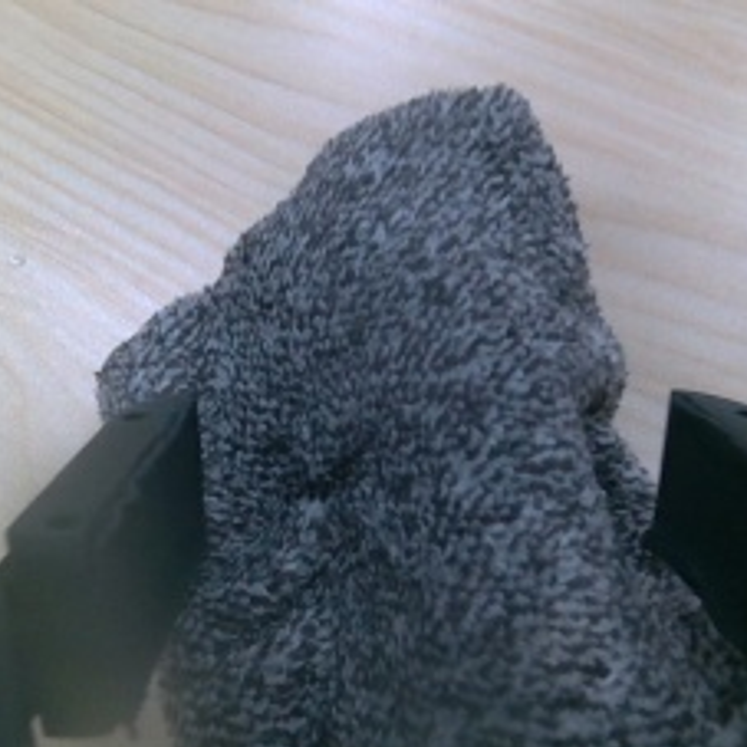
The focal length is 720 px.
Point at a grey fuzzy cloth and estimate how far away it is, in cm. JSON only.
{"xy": [442, 636], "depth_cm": 7.7}
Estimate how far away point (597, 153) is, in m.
0.170
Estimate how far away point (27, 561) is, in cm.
6.4
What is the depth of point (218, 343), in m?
0.107
